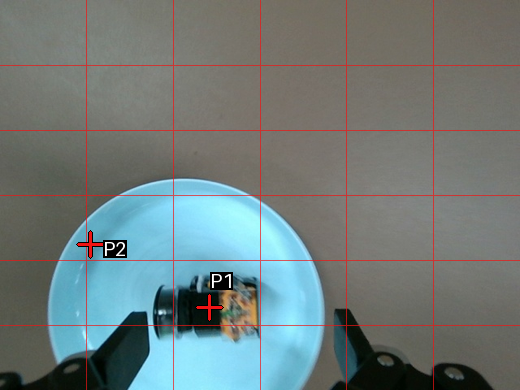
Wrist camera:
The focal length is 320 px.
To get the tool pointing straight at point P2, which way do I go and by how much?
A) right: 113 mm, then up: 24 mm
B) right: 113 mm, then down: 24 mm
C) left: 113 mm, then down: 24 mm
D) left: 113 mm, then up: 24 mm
D)
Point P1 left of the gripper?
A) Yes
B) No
A)
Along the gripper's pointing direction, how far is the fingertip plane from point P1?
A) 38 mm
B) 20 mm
A)
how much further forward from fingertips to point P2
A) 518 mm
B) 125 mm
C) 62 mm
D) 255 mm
C)
